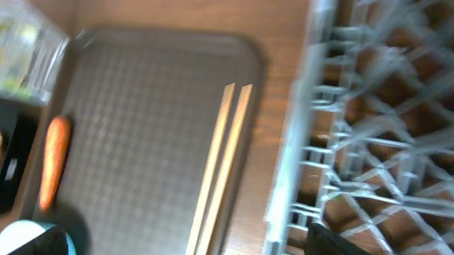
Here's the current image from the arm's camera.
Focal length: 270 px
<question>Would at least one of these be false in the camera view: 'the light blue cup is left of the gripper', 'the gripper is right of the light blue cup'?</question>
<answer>no</answer>
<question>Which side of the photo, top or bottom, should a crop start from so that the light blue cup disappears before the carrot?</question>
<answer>bottom</answer>
